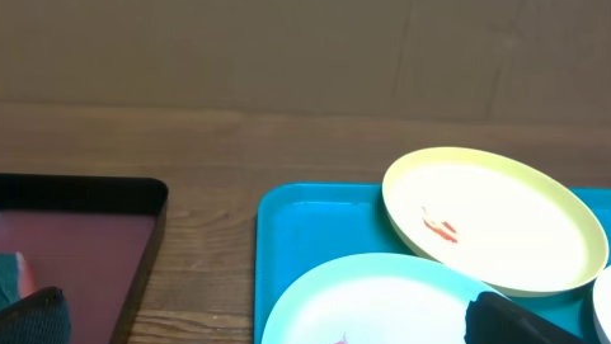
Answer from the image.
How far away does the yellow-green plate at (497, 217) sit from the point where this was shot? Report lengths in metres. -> 0.412
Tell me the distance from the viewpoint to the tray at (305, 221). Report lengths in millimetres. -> 395
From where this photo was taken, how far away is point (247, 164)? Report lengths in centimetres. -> 48.5
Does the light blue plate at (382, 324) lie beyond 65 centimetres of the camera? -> no
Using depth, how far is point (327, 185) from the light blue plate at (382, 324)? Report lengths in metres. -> 0.162
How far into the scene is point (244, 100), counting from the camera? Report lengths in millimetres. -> 623
